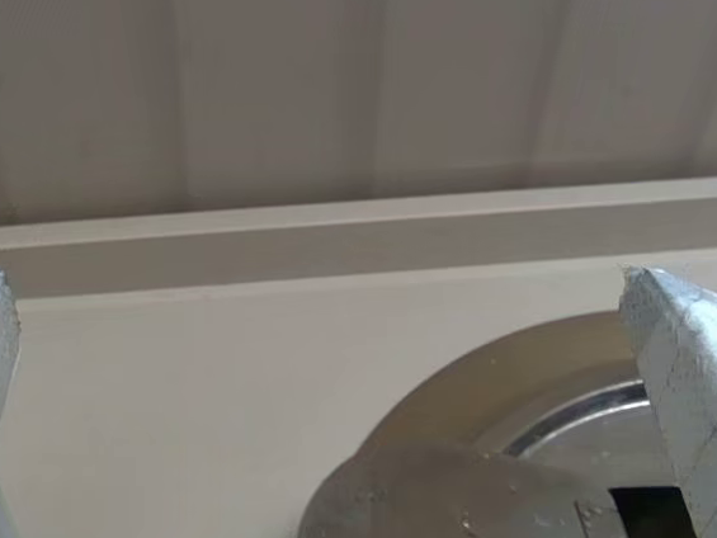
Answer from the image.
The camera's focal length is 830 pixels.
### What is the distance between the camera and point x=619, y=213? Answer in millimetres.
402

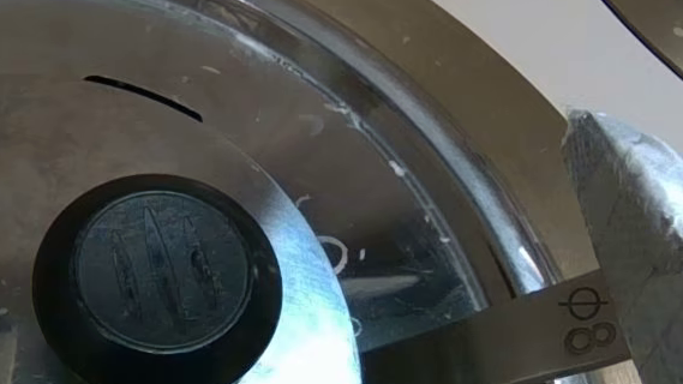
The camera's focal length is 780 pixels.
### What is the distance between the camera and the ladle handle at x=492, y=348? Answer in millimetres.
147

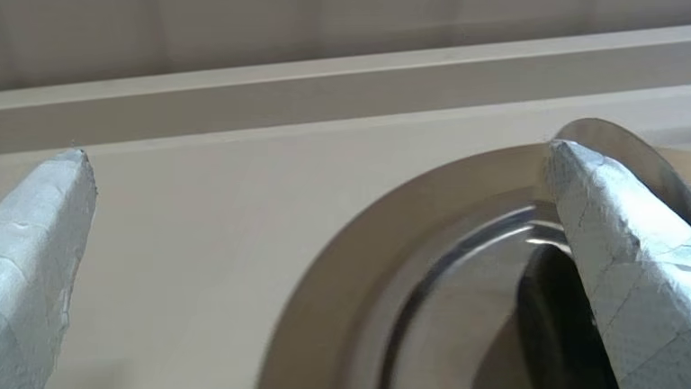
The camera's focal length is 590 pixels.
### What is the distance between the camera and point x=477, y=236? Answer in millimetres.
245

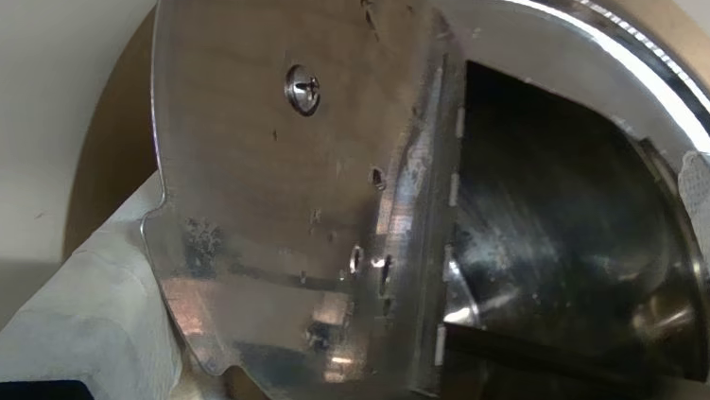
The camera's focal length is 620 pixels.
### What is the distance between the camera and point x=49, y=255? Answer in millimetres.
157

